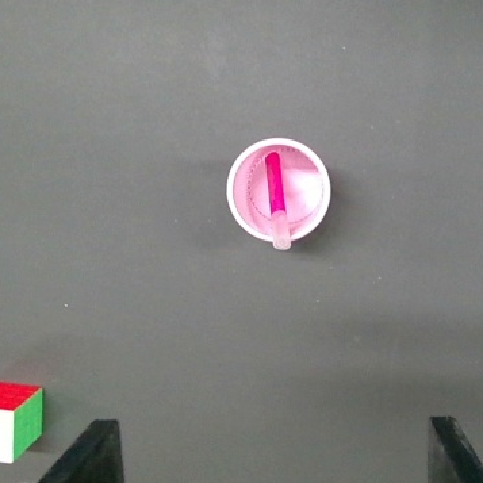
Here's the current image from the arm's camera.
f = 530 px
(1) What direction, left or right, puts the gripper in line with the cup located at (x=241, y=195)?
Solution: left
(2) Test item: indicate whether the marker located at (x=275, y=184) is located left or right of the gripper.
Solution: left
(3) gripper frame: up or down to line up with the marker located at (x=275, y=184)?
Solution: up
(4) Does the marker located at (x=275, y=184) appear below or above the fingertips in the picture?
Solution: above
